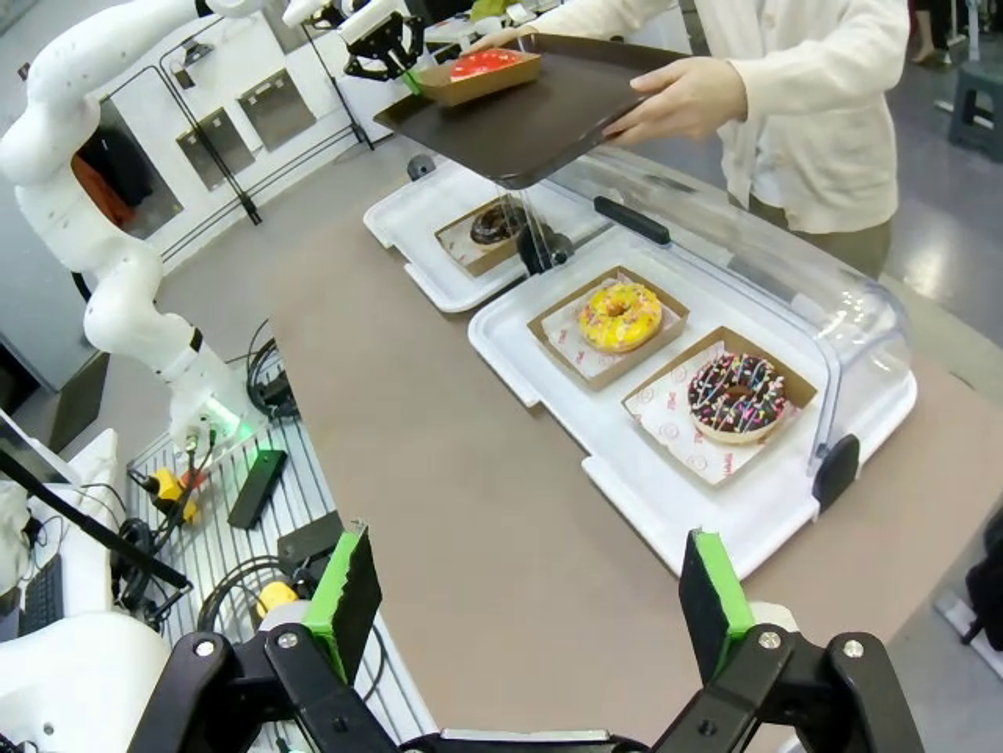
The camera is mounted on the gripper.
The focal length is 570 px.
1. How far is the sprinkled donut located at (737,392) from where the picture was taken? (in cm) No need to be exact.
Roughly 49 cm
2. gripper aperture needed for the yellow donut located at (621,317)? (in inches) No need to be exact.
Roughly 4 in
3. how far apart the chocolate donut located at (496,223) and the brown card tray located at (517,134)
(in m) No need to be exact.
Roughly 0.28 m
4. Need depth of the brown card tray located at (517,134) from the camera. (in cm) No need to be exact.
Roughly 56 cm
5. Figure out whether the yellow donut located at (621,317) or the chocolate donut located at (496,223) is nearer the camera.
The yellow donut
